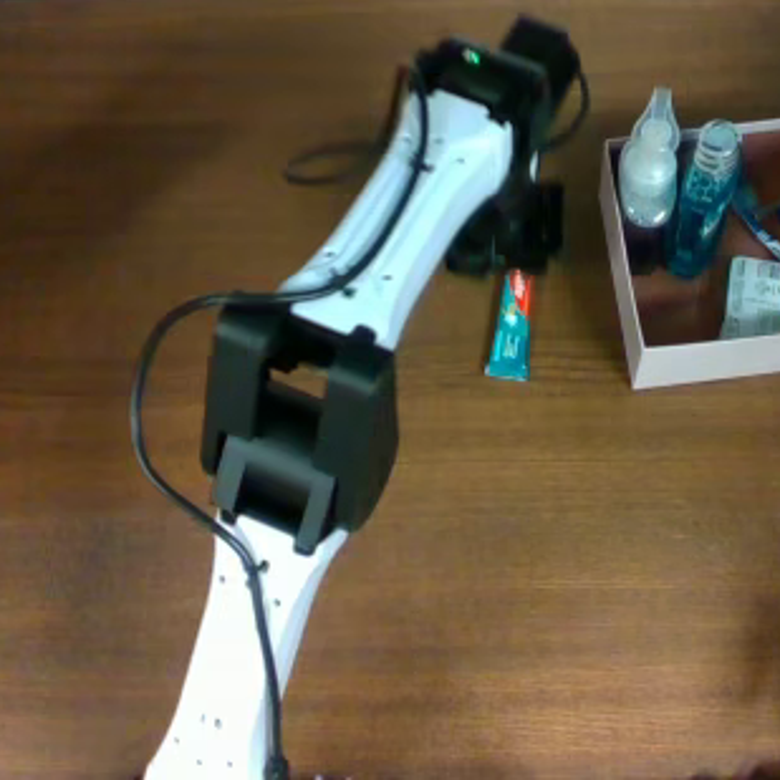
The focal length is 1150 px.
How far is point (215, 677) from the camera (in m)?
0.644
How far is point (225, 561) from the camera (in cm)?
62.7
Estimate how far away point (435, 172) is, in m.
0.636
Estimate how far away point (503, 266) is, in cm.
85.3
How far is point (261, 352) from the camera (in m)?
0.569
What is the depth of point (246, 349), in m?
0.571
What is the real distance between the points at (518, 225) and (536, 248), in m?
0.028
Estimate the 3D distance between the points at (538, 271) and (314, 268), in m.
0.288
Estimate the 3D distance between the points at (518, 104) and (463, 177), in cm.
6.0
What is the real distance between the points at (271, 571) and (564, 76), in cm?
38.3
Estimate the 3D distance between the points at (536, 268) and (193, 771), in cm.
40.8
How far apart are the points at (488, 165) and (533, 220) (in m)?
0.186
